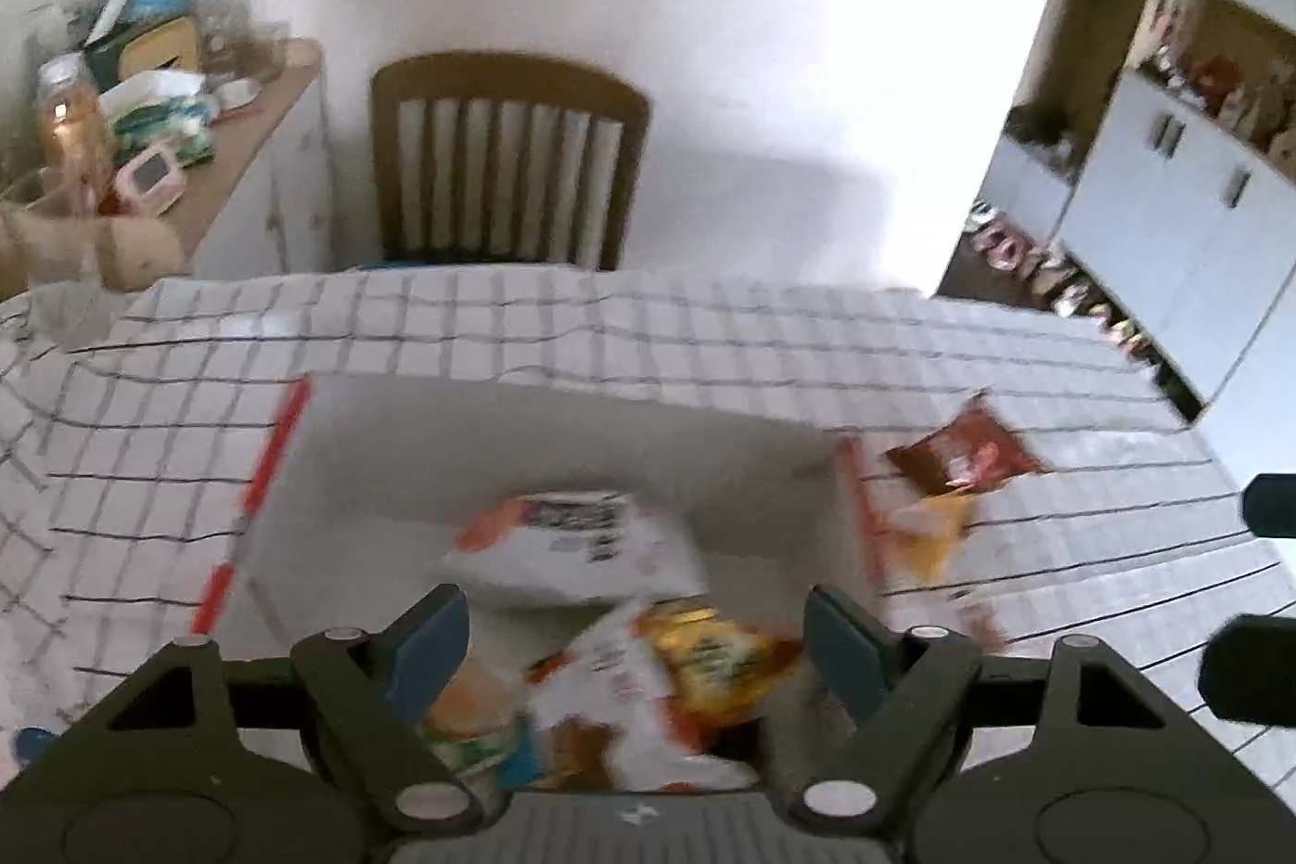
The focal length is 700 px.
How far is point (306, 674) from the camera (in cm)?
8.1
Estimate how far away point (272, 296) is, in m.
0.491
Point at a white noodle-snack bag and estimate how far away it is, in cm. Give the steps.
Position in the image: (570, 547)
Endpoints: (446, 555), (691, 541)
Span in pixels = √((691 − 446)² + (555 − 541)²) = 245 px
True span ≈ 12.0 cm
Depth = focal length × true span / span in pixels = 700 × 12.0 / 245 = 34.3 cm
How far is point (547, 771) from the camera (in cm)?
24.9
